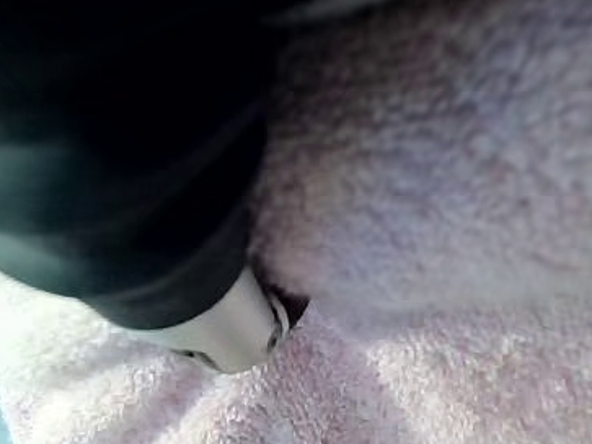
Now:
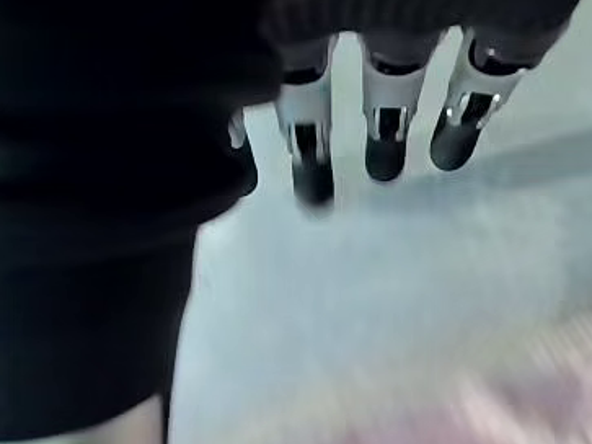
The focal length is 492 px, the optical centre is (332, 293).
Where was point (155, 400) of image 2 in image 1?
on the gripper
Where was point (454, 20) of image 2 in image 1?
on the gripper
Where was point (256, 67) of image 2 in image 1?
on the gripper
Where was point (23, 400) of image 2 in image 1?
on the gripper
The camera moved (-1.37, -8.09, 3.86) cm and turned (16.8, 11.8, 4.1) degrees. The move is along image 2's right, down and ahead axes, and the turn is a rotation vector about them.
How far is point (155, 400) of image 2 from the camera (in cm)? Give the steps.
Same point in image 1: it moves with the camera, so can't triangulate
Depth by eye ≈ 8.3 cm
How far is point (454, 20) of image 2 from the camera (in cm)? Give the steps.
Same point in image 1: it moves with the camera, so can't triangulate
Depth by eye ≈ 8.6 cm
